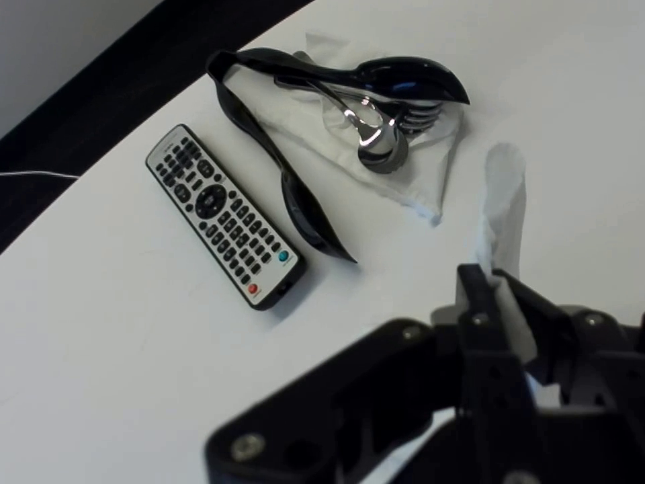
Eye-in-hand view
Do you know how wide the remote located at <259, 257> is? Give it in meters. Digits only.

0.051

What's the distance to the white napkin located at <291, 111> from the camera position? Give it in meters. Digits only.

0.417

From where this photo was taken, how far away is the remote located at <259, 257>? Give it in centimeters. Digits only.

36.0

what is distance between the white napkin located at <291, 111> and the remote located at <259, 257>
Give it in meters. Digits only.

0.135

